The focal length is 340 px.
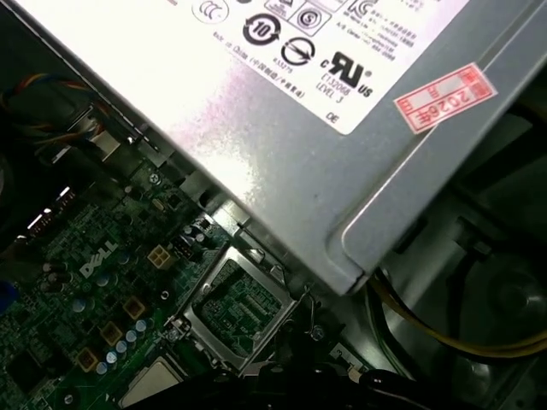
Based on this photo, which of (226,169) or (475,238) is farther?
(475,238)

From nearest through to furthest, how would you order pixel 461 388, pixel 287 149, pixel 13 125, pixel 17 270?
pixel 287 149 < pixel 13 125 < pixel 461 388 < pixel 17 270

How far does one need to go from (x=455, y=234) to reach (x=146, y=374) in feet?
0.613

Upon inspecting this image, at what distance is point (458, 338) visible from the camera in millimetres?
180

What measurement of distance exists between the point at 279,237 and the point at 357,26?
0.129 feet

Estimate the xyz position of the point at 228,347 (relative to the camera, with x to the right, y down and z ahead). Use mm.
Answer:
(-24, 74, 181)

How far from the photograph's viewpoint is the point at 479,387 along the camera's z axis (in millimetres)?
174

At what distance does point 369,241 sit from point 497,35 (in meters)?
0.041

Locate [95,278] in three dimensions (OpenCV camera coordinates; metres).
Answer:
(-0.105, 0.041, 0.198)

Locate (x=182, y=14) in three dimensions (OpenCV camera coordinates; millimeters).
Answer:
(-17, -36, 63)

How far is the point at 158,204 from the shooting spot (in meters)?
0.207

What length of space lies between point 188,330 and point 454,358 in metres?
0.143

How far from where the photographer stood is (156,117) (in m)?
0.058

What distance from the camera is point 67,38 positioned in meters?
0.064

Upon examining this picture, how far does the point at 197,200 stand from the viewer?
208 mm

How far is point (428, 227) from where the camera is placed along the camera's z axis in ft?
0.639

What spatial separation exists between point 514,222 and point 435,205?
0.140 ft

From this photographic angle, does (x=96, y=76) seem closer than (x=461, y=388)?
Yes

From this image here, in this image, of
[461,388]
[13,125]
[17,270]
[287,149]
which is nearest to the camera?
[287,149]

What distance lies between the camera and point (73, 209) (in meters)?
0.210

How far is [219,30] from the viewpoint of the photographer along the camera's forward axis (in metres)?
0.061

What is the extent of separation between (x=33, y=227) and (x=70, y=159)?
0.056 meters

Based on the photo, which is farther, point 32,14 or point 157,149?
point 157,149
